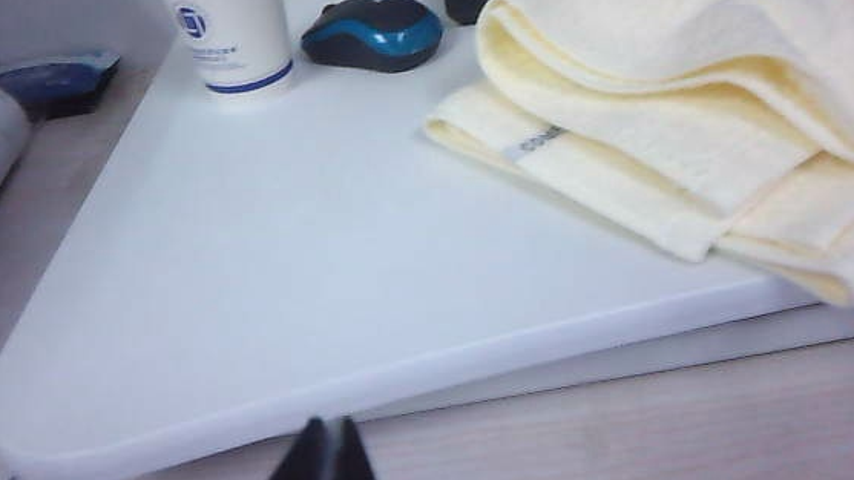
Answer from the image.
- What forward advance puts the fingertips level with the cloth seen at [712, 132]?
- Around 177 mm to go.
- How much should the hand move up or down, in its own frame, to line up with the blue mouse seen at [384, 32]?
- Move the gripper 59 mm down.
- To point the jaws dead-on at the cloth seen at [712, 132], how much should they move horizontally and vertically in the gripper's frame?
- It's 127 mm right and 45 mm down in the gripper's frame.
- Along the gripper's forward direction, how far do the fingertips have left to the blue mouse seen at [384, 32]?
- Roughly 335 mm ahead of the tips.
